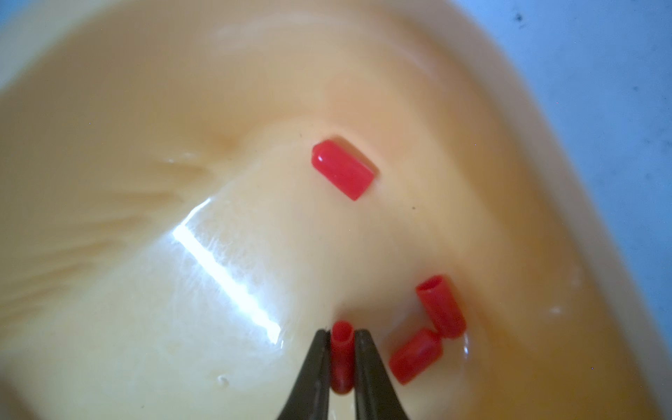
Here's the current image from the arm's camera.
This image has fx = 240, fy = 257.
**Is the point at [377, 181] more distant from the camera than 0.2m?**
No.

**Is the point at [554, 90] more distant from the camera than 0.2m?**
No.

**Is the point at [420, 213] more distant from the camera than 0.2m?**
No.

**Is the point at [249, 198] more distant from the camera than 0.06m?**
Yes.

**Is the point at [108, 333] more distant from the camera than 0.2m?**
No.

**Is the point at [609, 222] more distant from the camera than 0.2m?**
No.

